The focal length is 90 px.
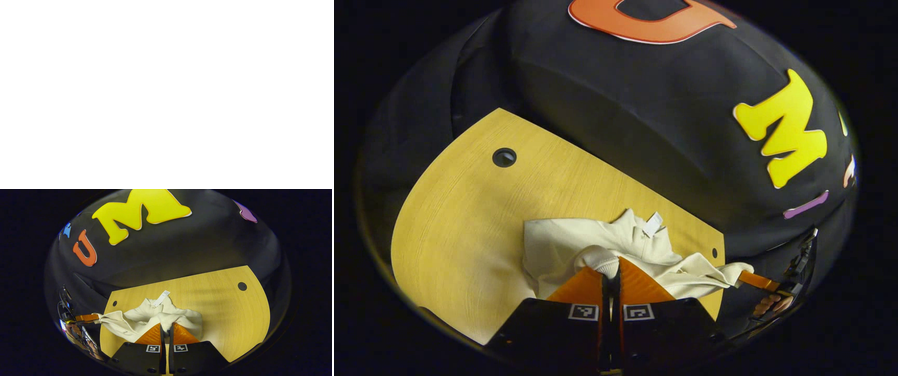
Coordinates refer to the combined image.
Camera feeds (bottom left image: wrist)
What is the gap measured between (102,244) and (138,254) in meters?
0.21

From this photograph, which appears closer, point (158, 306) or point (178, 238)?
point (178, 238)

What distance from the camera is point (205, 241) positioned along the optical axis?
0.27 metres

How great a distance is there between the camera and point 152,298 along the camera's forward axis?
18.30 inches

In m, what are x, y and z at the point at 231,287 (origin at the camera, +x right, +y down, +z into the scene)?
(0.327, 0.019, 0.327)

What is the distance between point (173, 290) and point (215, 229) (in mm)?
395

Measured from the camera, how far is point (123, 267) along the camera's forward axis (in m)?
0.42

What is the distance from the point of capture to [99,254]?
32.1cm

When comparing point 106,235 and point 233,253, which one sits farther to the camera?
point 233,253

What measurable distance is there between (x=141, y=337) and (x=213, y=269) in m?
0.49

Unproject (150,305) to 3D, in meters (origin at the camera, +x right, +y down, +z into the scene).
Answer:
(-0.082, 0.125, 0.420)

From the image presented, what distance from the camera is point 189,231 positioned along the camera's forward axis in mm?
237

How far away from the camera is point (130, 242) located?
284 millimetres

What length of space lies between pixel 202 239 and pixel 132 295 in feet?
1.80

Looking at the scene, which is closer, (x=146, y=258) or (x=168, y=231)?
(x=168, y=231)

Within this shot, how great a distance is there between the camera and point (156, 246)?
1.010 feet

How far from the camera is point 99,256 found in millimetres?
330

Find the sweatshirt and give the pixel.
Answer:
[184, 317]
